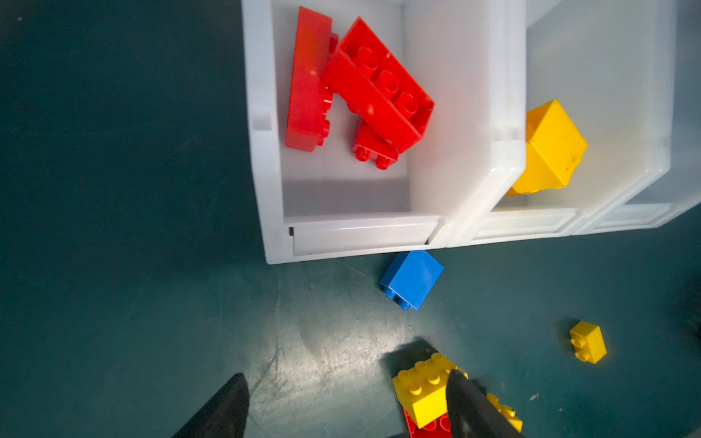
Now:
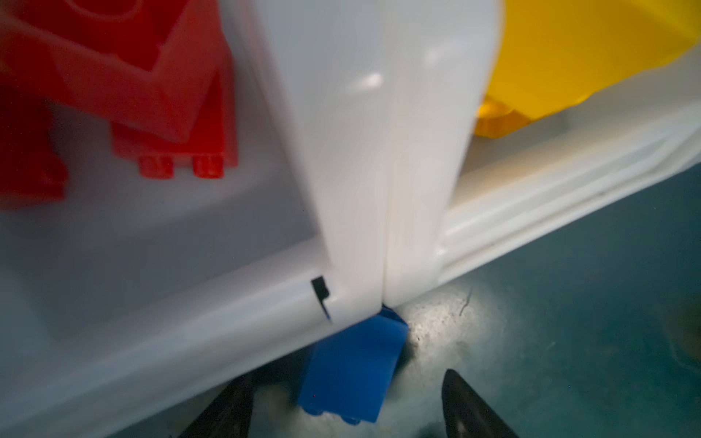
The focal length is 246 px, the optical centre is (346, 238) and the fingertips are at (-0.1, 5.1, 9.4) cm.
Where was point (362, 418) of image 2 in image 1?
[411, 303]
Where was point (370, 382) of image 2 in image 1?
[422, 285]
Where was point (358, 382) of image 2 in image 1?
[417, 283]
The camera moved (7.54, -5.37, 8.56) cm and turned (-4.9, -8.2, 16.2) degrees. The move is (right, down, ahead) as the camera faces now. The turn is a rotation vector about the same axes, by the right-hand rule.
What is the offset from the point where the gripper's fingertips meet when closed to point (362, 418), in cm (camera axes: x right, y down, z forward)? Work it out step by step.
Same point in image 1: (411, 303)
Lens distortion: small
With the camera's turn undone = (411, 303) rotated by (4.9, 8.2, -16.2) degrees = (462, 258)
Disparity in y = 258 - 418 = -160 px
Pixels from centre = 258 - 238 = 20 px
Depth = (focal length * move down - pixels from centre * move ahead) / disparity = (246 * (-5.37) - 20 * 8.56) / (-160) = (-1321.02 - 171.2) / (-160) = -1492.22 / (-160) = 9.3 cm
Right of the camera ~ 0.6 cm
Down from the camera ~ 6.3 cm
From the fingertips = (right, down, depth) - fingertips = (0.6, 6.3, 9.3) - (-0.1, 5.1, 9.4) = (0.7, 1.2, -0.1) cm
Between the fingers? maybe
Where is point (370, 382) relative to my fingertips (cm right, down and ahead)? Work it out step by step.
Same point in image 1: (422, 285)
Lens distortion: small
With the camera's turn undone = (422, 285) rotated by (4.9, 8.2, -16.2) degrees = (469, 237)
Disparity in y = 237 - 382 = -145 px
Pixels from centre = 237 - 238 = -1 px
Depth = (focal length * move down - pixels from centre * move ahead) / disparity = (246 * (-5.37) - (-1) * 8.56) / (-145) = (-1321.02 - (-8.56)) / (-145) = -1312.46 / (-145) = 9.1 cm
Right of the camera ~ 0.9 cm
Down from the camera ~ 4.9 cm
From the fingertips = (right, down, depth) - fingertips = (0.9, 4.9, 9.1) - (-0.1, 5.1, 9.4) = (1.0, -0.2, -0.3) cm
Between the fingers? yes
